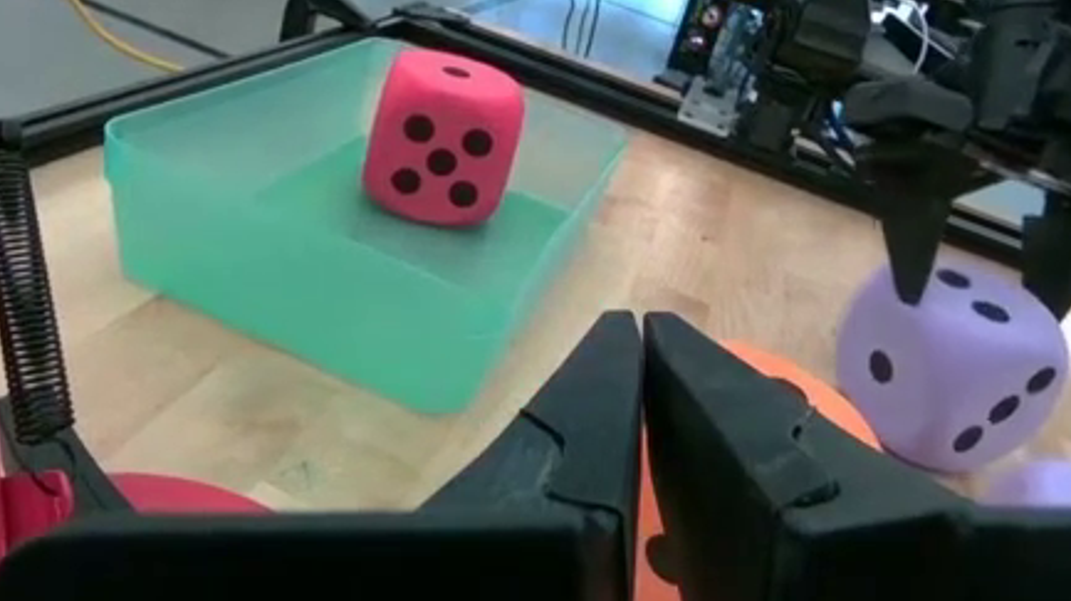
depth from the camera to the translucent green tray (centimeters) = 31
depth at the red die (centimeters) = 44
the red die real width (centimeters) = 8
